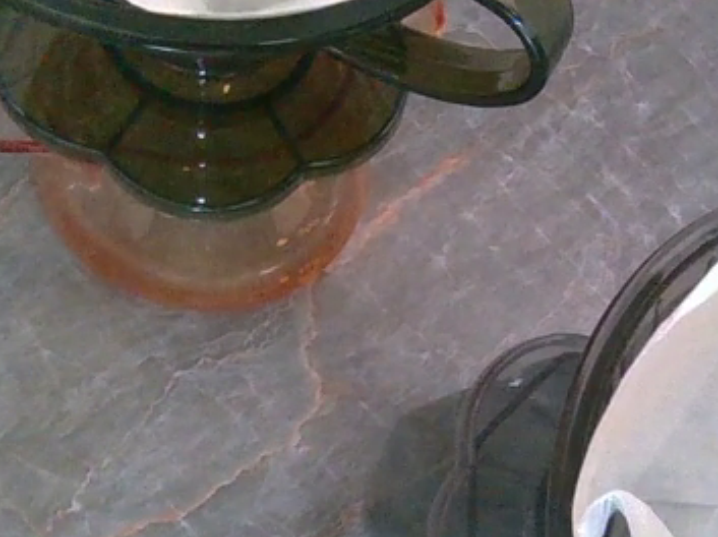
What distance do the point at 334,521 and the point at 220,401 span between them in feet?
0.175

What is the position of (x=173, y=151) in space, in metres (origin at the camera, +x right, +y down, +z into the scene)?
(-0.040, -0.025, 0.185)

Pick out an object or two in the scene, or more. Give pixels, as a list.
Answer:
- smoky grey dripper [523, 511]

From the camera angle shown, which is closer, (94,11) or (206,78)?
(94,11)

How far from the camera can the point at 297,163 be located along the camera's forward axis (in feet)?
0.618

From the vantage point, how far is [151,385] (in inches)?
10.23

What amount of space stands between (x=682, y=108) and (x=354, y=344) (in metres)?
0.170

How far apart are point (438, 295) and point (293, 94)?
11.2 cm

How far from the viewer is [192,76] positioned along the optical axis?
0.188 meters

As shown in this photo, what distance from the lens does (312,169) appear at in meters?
0.190

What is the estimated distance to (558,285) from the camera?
0.959 ft

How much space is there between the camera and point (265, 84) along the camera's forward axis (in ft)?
0.628

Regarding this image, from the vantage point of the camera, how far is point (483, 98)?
0.154 metres

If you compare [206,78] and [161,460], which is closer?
[206,78]

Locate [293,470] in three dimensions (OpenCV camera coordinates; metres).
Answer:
(-0.021, 0.066, 0.259)

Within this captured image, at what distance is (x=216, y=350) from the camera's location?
0.266 metres

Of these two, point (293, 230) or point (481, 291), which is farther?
point (481, 291)

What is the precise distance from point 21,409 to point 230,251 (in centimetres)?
7.9
